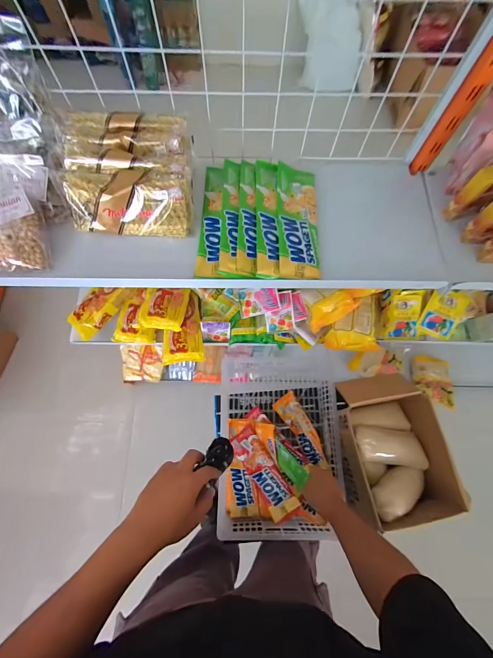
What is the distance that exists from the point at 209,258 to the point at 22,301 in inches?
58.08

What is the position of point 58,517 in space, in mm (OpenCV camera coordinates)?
(-1271, 1268, 1957)

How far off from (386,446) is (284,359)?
0.51m

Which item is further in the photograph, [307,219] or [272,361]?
[272,361]

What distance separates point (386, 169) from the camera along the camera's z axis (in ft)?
2.12

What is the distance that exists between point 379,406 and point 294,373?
42.0 centimetres

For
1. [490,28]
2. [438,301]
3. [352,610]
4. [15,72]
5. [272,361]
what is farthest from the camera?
[272,361]

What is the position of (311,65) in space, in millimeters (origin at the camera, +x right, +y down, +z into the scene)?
(430, -1755, 1957)

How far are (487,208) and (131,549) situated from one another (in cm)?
72.0

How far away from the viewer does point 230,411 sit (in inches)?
35.26

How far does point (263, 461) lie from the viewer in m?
0.81

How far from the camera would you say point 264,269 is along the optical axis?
0.50 m

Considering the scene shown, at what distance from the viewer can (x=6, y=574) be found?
1647 mm

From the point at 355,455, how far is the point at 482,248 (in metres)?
0.50

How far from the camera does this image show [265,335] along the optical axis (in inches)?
30.97

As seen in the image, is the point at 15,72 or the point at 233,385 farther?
the point at 233,385

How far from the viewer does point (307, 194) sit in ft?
1.88

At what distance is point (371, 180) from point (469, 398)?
1.60 meters

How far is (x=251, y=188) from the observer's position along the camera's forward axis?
55.8cm

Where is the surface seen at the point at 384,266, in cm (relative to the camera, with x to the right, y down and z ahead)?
(32.9, -14.9, 70.1)

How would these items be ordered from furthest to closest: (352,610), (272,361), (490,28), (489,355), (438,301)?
(489,355) → (272,361) → (438,301) → (352,610) → (490,28)

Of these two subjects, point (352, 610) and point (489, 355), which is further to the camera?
point (489, 355)

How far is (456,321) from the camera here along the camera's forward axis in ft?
2.71
